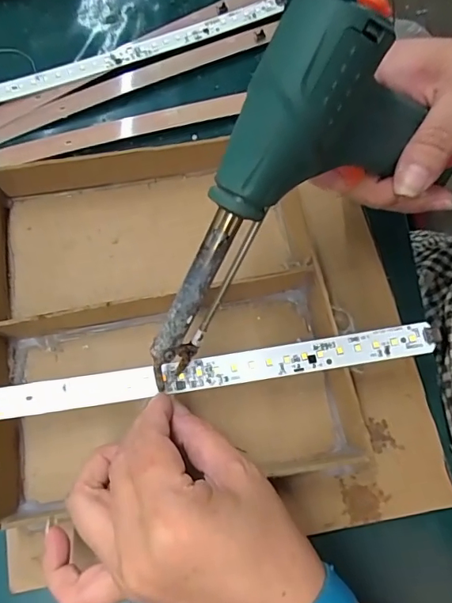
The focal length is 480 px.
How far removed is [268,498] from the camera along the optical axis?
8.51 inches

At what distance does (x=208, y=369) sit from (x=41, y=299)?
12.7 cm

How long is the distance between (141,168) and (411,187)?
179 mm

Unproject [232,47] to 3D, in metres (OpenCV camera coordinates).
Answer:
(0.004, -0.205, 0.396)

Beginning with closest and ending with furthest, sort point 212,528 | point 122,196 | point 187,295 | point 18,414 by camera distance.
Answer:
1. point 212,528
2. point 187,295
3. point 18,414
4. point 122,196

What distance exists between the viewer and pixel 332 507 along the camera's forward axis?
277 millimetres

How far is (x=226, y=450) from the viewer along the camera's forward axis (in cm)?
23.2

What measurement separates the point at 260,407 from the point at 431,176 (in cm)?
15.9

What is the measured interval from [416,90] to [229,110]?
16.0cm

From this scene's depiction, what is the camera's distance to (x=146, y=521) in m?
0.19

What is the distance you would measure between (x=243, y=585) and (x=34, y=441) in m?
0.15

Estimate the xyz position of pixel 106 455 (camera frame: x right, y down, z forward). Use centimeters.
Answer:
(-6.2, 8.0, 24.1)

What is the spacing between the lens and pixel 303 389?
0.993ft

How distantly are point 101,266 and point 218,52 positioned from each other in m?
0.21

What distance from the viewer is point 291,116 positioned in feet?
0.63

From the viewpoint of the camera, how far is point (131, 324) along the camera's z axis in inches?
12.16

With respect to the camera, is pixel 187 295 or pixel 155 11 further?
pixel 155 11

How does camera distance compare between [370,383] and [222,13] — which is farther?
[222,13]

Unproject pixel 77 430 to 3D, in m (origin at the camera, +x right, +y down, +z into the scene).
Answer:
(-0.090, 0.079, 0.281)

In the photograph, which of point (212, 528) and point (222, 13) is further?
point (222, 13)

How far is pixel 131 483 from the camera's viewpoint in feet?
0.68

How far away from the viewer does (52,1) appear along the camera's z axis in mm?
420

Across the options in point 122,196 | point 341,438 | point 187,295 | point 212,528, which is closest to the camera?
point 212,528
